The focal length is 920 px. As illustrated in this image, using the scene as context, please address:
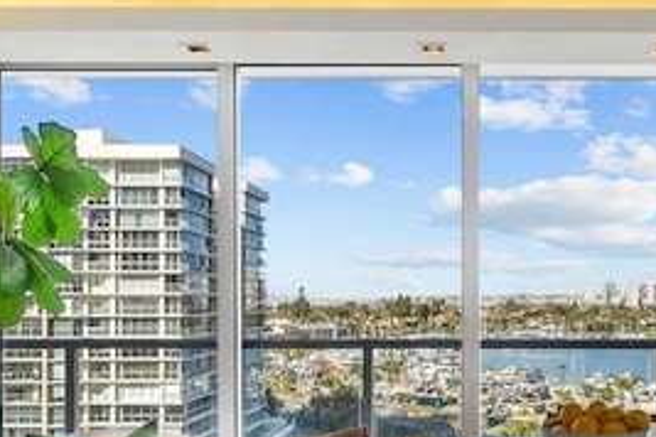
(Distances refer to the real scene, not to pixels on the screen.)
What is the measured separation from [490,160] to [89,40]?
169 cm

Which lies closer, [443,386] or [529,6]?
[529,6]

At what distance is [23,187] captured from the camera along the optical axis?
3665 millimetres

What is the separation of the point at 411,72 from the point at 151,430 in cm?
188

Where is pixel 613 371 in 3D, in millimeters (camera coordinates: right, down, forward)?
(1289, 695, 4014)

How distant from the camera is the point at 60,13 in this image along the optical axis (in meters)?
3.67

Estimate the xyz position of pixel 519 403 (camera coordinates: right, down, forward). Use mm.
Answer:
(866, 842, 4069)

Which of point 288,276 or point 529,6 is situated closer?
point 529,6

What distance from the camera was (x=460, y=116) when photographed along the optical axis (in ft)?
13.5

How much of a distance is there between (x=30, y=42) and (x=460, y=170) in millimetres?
1781

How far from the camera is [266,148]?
429cm

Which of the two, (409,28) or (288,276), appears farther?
(288,276)

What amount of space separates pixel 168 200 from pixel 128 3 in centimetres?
98

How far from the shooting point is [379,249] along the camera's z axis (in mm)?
4166

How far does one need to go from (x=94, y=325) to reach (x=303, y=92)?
1.41 meters

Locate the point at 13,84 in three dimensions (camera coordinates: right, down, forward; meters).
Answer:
(-1.38, -0.59, 4.52)

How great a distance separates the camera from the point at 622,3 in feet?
11.0

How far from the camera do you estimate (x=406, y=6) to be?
11.5ft

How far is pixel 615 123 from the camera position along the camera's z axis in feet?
13.1

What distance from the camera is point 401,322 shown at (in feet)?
13.6

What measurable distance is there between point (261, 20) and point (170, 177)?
1.08 m
